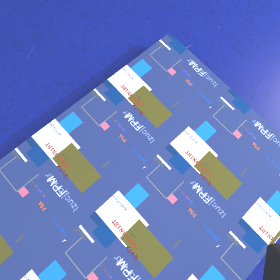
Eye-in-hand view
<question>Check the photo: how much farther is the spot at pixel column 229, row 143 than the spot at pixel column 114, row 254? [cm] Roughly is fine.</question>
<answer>3 centimetres.</answer>
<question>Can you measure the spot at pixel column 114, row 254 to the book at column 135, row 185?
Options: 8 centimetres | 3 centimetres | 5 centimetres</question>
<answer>5 centimetres</answer>
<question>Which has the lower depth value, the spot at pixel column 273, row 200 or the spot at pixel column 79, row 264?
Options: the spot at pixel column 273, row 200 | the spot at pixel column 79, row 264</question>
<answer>the spot at pixel column 79, row 264</answer>
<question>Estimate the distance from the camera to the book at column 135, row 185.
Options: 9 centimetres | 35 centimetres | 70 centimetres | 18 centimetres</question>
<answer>18 centimetres</answer>
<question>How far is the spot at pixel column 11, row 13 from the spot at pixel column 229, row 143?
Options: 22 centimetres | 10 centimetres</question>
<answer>22 centimetres</answer>
